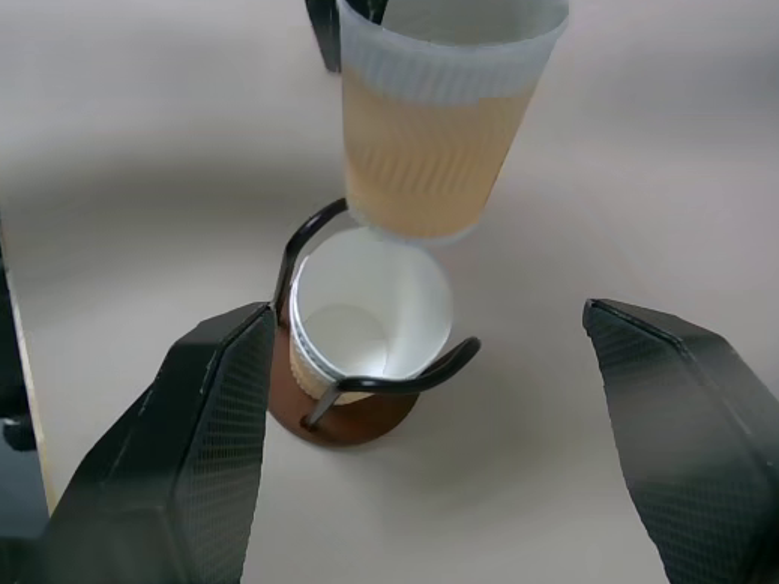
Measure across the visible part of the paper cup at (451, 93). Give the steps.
True span ≈ 6.0 cm
Opposite edges: (340, 44), (518, 124)
Span in the image = sqrt((518 - 340)^2 + (124 - 44)^2) = 195 px
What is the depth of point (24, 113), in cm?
37.1
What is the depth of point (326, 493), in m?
0.319
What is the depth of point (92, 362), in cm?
32.2
